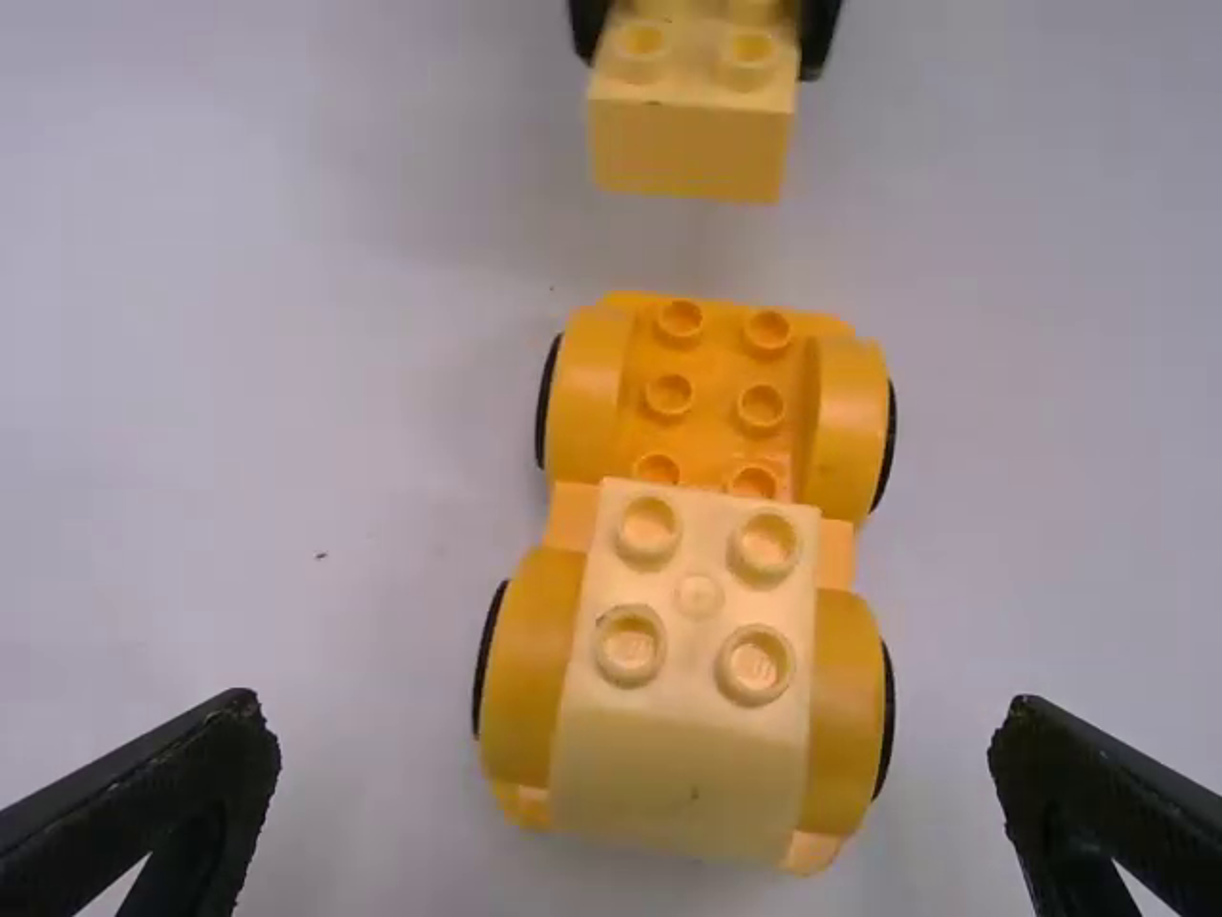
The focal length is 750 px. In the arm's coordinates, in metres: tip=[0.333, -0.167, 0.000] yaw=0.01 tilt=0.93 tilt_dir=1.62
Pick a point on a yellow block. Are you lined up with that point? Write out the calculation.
Yellow block: at (694, 81)
Spot straight below the gripper: (631, 736)
Error right in the image ≈ 0.012 m
Error up in the image ≈ 0.091 m
Image right, in the arm's axes = (cos(yaw), sin(yaw)) = (cos(0.01), sin(0.01)) = (1.000, 0.010)
Image up, in the arm's axes = (-sin(yaw), cos(yaw)) = (-0.010, 1.000)
Move = error right × image right + error up × image up = 0.012 × (1.000, 0.010) + 0.091 × (-0.010, 1.000) = (0.011, 0.091) m
Goal = tip + move = (0.333, -0.167) + (0.011, 0.091) = (0.344, -0.076) m
Distance to move = √(0.011² + 0.091²) = 0.092 m
Lined up (within 0.02 m)? 0.092 ≥ 0.02, so no
